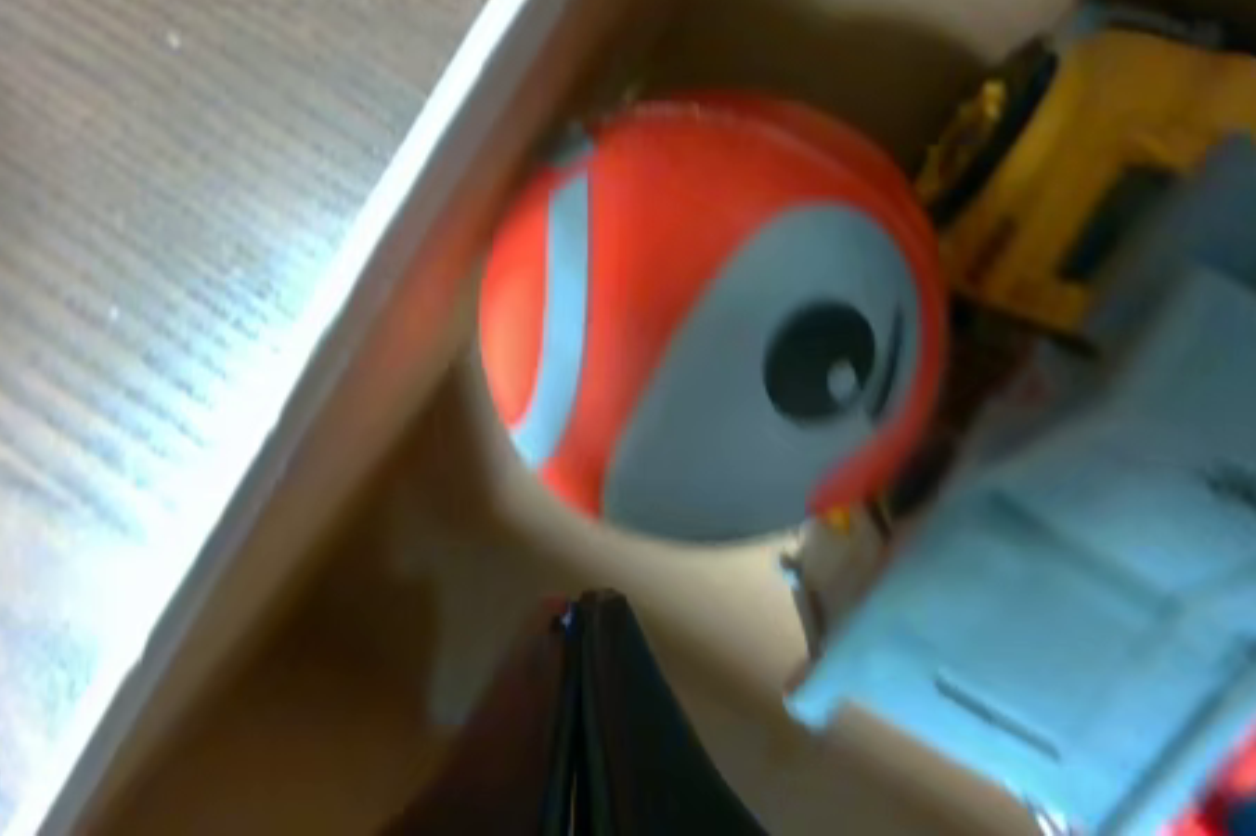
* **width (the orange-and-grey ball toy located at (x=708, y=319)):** 5.3 cm
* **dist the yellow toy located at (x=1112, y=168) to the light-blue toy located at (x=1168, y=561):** 4.6 cm
